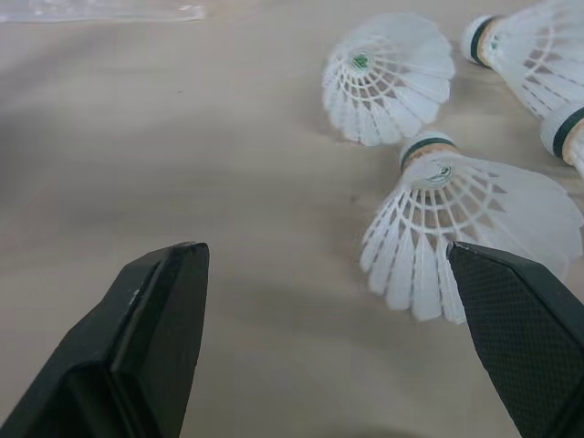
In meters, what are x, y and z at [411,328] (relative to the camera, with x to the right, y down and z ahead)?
(0.039, 0.036, 0.117)

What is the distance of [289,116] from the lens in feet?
0.673

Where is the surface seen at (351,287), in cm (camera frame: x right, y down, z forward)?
(2.2, 2.6, 13.3)

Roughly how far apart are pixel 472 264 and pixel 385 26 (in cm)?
14.5

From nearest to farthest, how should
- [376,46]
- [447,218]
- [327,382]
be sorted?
[327,382]
[447,218]
[376,46]

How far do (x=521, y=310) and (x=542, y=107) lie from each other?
14.1cm

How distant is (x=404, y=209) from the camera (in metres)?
0.144

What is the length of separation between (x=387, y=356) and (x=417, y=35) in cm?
16.0

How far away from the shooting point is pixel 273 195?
167 millimetres

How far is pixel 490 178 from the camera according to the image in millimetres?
147

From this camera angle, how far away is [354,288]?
132 millimetres

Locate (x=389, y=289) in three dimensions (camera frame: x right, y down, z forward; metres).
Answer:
(0.035, 0.026, 0.131)

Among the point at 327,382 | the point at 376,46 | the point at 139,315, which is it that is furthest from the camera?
the point at 376,46

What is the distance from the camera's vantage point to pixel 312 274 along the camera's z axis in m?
0.138

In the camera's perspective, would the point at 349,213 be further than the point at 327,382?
Yes

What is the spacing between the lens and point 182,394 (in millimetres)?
71

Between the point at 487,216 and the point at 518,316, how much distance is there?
0.081 meters

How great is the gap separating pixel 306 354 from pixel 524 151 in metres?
0.138

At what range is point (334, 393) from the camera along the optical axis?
105 millimetres

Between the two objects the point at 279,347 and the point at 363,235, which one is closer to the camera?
the point at 279,347

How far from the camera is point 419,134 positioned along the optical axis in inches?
6.56

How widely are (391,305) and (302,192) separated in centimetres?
6.7

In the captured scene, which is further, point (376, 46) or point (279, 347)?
point (376, 46)
